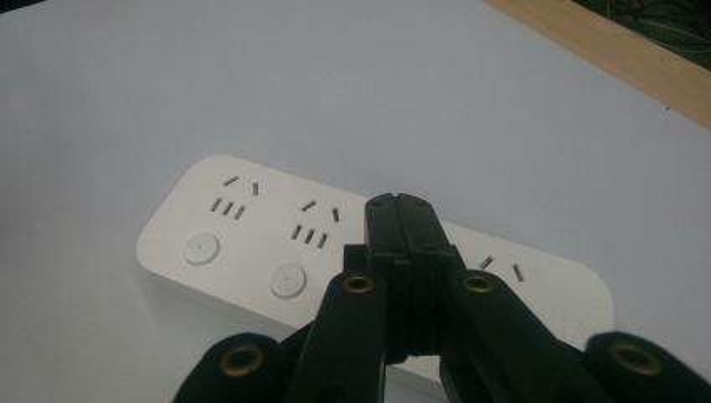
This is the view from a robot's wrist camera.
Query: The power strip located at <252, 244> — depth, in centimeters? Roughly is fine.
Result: 16
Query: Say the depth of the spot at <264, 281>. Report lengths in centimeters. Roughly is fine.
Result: 15
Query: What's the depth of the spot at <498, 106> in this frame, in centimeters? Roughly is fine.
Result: 25
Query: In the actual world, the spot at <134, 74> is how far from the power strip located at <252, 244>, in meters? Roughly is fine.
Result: 0.19
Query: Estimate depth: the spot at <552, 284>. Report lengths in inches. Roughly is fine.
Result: 6
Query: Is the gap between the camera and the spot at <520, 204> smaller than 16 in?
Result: yes
